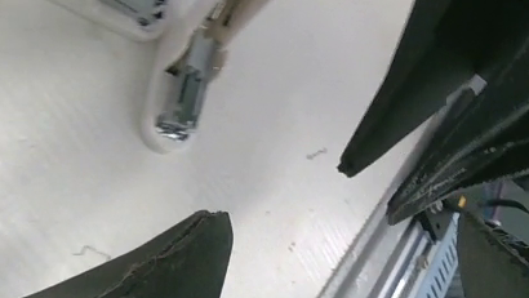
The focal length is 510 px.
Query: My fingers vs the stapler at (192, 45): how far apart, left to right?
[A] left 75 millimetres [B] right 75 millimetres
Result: [A] left 75 millimetres
